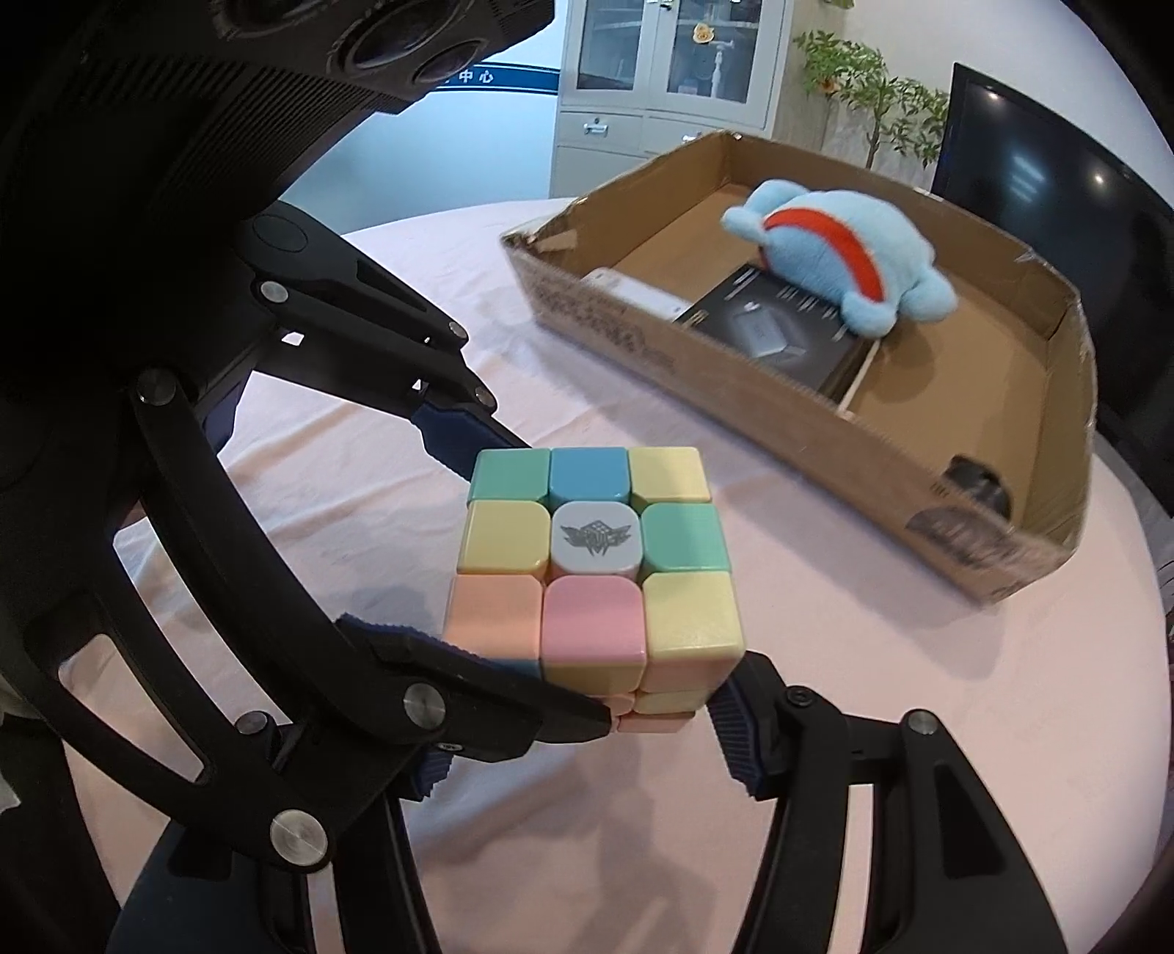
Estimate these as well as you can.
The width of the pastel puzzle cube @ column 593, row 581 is 5.5 cm.
